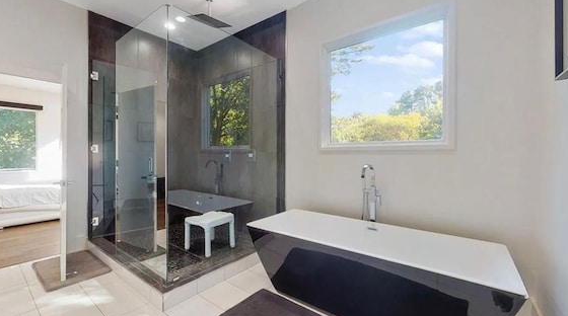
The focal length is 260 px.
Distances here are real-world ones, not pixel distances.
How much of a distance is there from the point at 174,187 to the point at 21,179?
5985mm

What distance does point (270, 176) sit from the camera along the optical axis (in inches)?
135

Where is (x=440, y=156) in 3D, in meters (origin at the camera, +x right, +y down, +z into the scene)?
(1.31, -0.01, 2.26)

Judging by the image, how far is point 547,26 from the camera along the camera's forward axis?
1.77 m

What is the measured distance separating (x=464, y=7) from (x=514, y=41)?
46 centimetres

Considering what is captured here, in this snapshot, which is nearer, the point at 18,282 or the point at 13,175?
the point at 18,282

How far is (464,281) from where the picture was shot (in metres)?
1.40

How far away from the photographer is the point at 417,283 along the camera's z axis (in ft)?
4.98

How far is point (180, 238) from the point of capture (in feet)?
9.67

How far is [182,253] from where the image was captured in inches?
109

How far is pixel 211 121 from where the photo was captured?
3578mm

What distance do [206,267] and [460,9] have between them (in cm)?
312

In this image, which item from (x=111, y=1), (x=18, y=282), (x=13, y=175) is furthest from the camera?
(x=13, y=175)

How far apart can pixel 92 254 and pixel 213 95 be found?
249 centimetres

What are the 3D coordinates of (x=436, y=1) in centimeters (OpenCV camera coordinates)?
(127, -132, 227)

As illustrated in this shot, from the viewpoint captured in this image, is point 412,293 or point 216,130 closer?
point 412,293

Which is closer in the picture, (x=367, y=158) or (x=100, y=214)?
(x=367, y=158)

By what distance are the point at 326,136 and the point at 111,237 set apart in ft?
9.77

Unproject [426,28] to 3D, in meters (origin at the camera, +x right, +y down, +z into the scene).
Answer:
(1.27, -1.16, 2.42)

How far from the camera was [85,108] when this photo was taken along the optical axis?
10.2ft

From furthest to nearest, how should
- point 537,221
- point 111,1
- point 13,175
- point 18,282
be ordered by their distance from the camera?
point 13,175 > point 111,1 > point 18,282 > point 537,221

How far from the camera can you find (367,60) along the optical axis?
9.13ft

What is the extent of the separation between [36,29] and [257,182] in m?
3.02
